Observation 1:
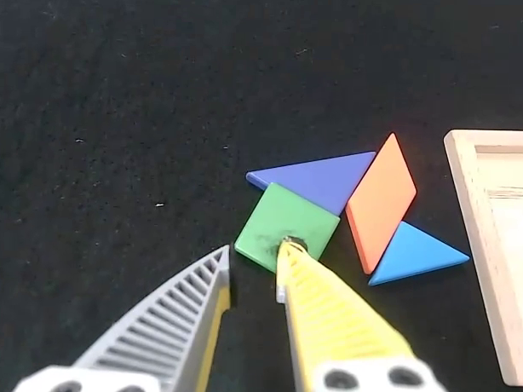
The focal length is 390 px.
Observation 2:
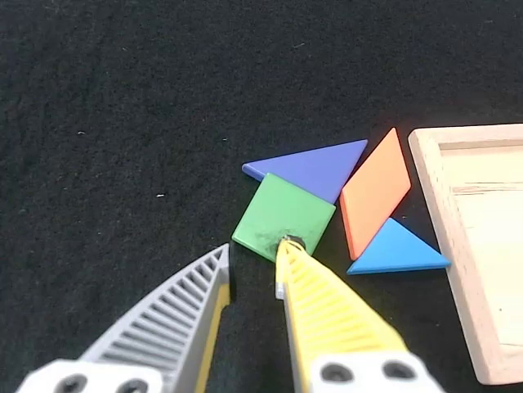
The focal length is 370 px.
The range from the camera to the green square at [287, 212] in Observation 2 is 16.2cm.
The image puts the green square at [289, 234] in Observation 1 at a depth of 16.4cm.
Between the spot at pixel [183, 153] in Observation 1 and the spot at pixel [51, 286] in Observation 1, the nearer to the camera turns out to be the spot at pixel [51, 286] in Observation 1.
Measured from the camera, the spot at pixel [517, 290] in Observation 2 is 16.6cm away.
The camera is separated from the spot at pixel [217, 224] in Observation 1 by 17.7cm.
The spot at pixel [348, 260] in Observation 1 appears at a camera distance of 17.4cm.
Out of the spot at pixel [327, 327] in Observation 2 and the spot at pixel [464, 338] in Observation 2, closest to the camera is the spot at pixel [327, 327] in Observation 2.
